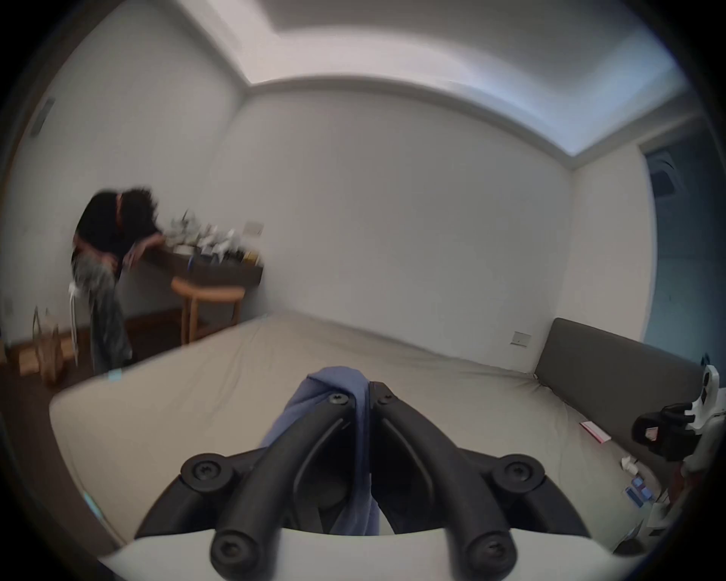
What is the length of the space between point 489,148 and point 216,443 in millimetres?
2146

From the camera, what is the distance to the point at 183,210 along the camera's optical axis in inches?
54.59

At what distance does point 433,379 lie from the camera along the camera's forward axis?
38.55 inches

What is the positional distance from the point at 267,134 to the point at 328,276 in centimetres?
139.0

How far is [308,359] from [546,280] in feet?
5.708

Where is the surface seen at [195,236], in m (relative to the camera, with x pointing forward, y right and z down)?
(1.214, -1.216, -0.397)

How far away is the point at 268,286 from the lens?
1508 mm

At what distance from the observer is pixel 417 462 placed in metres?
0.053

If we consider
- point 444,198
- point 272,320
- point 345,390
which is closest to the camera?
point 345,390

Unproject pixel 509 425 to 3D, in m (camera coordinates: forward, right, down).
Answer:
(0.629, 0.593, 0.547)

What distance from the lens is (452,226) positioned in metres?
1.331

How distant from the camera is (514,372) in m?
1.290

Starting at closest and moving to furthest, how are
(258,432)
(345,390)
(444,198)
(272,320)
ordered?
(345,390), (258,432), (272,320), (444,198)

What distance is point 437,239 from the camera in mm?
1350

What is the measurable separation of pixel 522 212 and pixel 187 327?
96.70 inches

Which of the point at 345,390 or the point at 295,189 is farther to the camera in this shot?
the point at 295,189

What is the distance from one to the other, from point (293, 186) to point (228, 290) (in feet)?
2.896

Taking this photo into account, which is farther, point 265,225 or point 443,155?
point 265,225

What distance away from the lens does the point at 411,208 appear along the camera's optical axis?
1.352 metres

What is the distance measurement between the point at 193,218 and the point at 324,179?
1.121m

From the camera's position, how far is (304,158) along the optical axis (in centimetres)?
139.8

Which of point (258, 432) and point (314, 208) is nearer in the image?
point (258, 432)

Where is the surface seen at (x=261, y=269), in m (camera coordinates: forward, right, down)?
(1.465, -0.753, -0.165)
